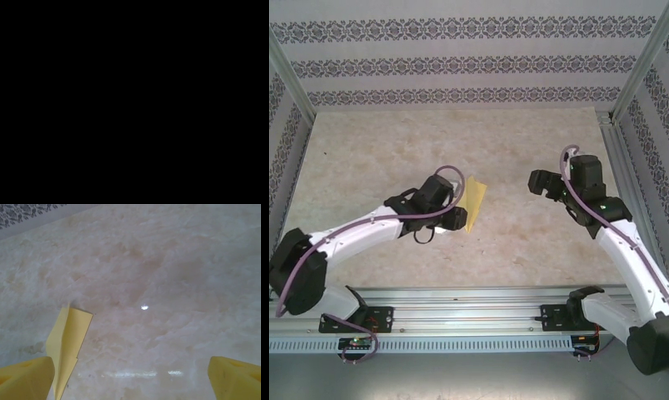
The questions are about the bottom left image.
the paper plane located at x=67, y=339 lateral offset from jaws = Left by 138 millimetres
